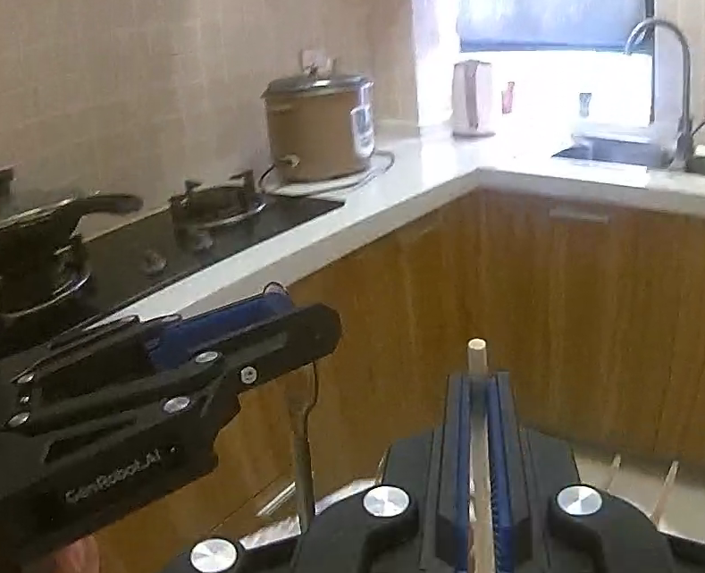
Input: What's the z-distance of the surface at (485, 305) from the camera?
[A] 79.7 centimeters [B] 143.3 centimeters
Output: B
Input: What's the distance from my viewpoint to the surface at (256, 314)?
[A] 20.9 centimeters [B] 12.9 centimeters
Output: A
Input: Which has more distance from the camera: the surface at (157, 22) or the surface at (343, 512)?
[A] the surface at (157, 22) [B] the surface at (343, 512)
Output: A
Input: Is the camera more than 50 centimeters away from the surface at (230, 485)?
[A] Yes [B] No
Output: A
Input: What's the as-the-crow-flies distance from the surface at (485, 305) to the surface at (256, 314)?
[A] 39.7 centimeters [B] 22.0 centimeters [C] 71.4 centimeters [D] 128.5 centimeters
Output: D
